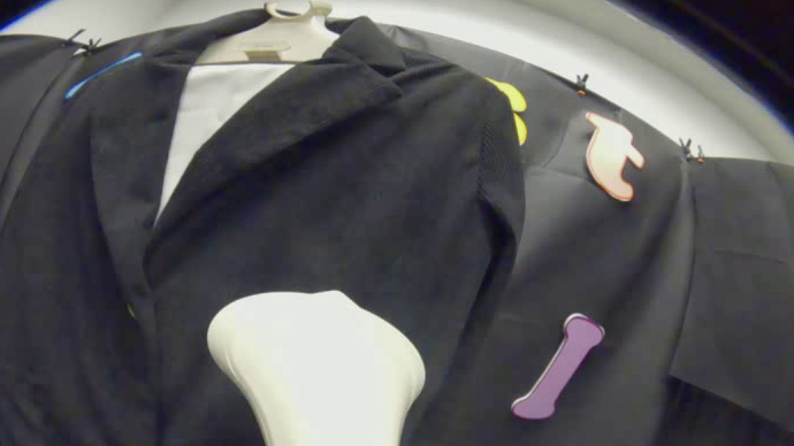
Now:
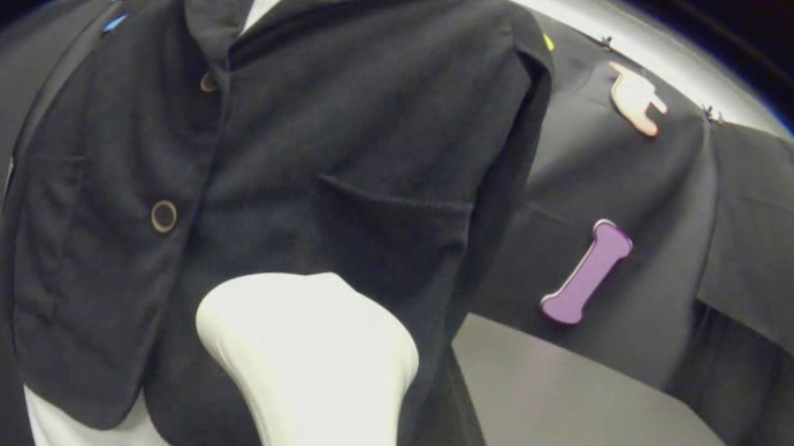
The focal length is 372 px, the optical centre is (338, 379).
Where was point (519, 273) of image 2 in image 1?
[491, 382]
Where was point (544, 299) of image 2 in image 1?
[515, 403]
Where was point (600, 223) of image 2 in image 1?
[570, 318]
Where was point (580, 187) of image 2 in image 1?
[551, 283]
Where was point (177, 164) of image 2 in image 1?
[108, 415]
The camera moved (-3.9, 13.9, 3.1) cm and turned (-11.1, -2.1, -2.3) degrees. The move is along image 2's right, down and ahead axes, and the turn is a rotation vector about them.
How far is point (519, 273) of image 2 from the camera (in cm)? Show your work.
Match in image 1: (491, 382)
Lens distortion: too large to triangulate
Depth by eye ≈ 70.9 cm
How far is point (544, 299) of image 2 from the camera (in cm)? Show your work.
Match in image 1: (515, 403)
Lens distortion: too large to triangulate
Depth by eye ≈ 74.2 cm
